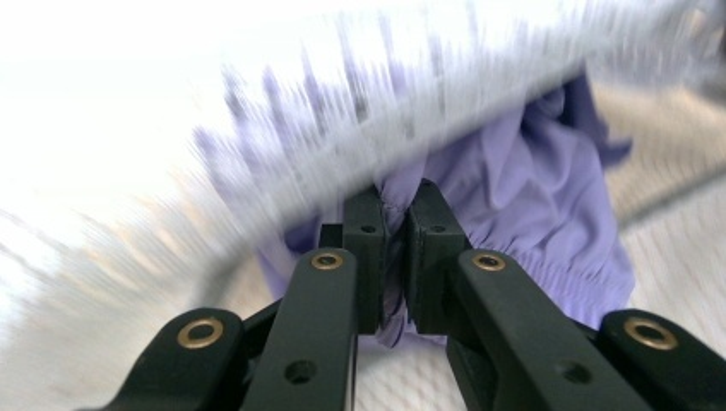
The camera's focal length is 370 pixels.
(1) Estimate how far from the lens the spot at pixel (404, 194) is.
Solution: I'd say 9.9 centimetres.
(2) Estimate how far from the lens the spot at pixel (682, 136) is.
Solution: I'd say 23.5 centimetres.
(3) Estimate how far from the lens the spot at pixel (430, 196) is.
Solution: I'd say 9.9 centimetres.
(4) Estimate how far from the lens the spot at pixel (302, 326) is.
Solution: I'd say 5.7 centimetres.
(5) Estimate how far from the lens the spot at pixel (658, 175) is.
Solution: I'd say 21.8 centimetres.
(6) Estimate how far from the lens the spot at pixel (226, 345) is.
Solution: I'd say 5.5 centimetres.
